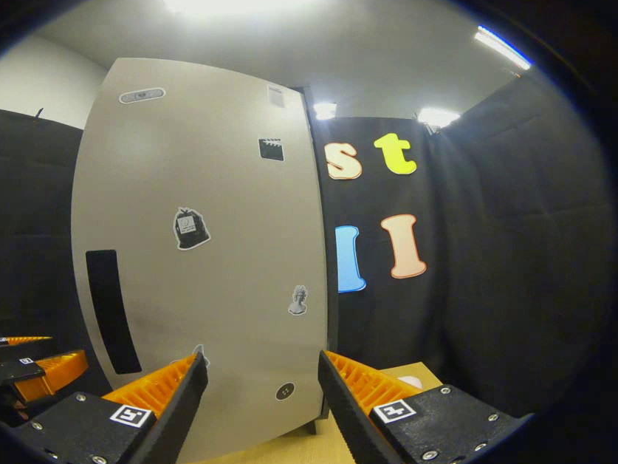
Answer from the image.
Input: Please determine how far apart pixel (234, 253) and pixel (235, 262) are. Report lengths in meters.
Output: Somewhere around 0.013 m.
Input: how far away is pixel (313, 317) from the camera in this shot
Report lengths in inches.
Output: It's 13.8 in away.
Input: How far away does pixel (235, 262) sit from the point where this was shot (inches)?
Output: Roughly 10.4 in.
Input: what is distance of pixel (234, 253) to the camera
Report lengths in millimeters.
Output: Pixel (234, 253) sits about 262 mm away.
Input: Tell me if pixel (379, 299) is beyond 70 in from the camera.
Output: No.
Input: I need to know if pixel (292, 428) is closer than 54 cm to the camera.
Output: Yes.
